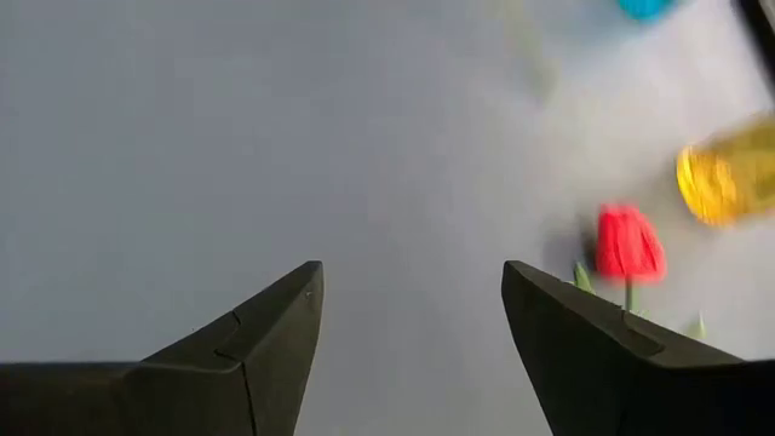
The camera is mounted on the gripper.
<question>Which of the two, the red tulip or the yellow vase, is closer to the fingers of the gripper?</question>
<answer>The red tulip.</answer>
